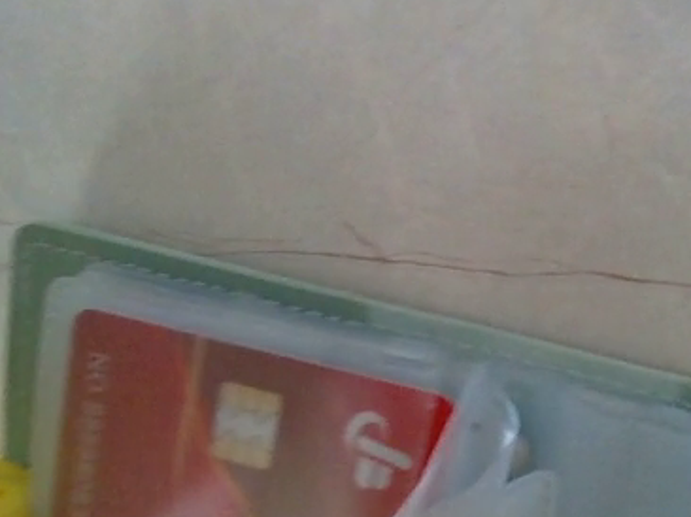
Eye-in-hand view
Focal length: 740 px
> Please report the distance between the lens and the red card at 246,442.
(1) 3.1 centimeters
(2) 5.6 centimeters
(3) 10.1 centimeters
(3)
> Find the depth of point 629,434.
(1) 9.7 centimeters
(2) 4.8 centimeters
(1)
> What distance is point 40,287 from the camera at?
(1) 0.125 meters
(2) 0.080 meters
(1)
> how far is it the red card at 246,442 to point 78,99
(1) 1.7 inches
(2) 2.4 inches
(2)
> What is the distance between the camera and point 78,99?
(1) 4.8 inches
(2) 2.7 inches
(1)
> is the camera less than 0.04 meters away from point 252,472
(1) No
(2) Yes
(1)
